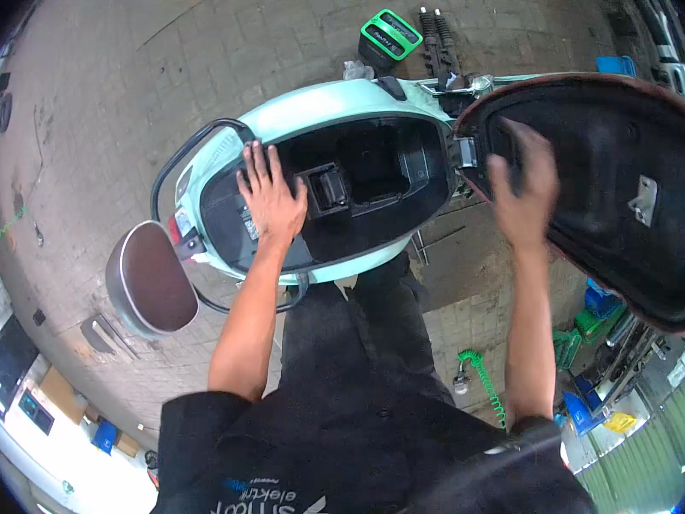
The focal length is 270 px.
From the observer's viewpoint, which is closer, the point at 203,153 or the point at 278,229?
the point at 278,229

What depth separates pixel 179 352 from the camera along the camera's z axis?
1.78m

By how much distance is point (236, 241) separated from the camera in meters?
0.51

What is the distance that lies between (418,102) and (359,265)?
537 millimetres

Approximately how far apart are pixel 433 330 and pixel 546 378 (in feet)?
4.88

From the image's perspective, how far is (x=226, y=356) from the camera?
0.29 meters

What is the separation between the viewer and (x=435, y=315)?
5.247 ft

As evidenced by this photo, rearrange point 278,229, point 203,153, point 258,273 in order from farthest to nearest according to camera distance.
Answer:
1. point 203,153
2. point 278,229
3. point 258,273

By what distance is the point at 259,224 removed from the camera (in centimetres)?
47.6

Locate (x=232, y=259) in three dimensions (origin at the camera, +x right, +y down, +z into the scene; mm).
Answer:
(-236, 5, 536)

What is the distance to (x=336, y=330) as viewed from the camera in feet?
1.75

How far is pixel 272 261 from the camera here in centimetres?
42.6

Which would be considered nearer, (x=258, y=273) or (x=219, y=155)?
(x=258, y=273)

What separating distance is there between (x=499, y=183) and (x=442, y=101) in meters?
0.59

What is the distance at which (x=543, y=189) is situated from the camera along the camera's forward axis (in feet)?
0.77

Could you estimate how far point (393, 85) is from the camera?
0.66 meters

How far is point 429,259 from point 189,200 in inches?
46.44

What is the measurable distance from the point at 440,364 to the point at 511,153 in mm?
1974

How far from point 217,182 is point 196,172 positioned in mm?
113

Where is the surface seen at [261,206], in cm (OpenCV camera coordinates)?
(-14.5, -9.0, 45.4)

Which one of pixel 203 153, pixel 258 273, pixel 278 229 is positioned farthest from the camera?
pixel 203 153

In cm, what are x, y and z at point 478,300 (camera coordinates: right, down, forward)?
(87.4, 28.1, 153.5)
